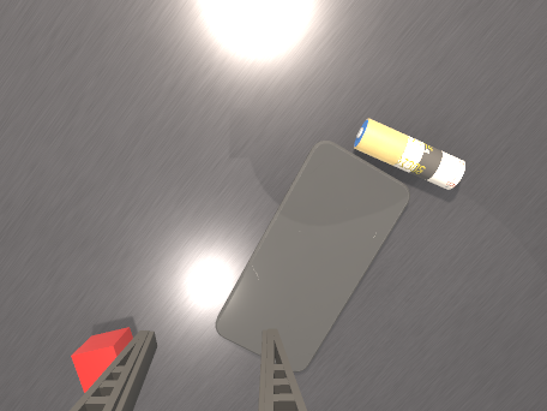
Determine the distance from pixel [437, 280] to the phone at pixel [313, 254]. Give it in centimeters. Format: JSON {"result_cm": 9.5}
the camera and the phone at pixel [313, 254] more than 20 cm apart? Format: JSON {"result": true}
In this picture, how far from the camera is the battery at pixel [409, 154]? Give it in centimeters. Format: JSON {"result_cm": 24.1}
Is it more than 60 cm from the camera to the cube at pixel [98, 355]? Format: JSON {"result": false}
